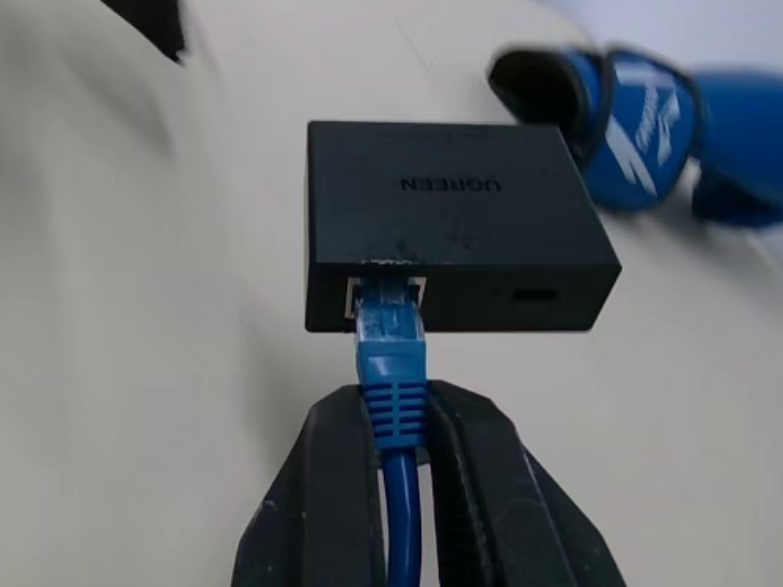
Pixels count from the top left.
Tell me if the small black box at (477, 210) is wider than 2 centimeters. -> Yep
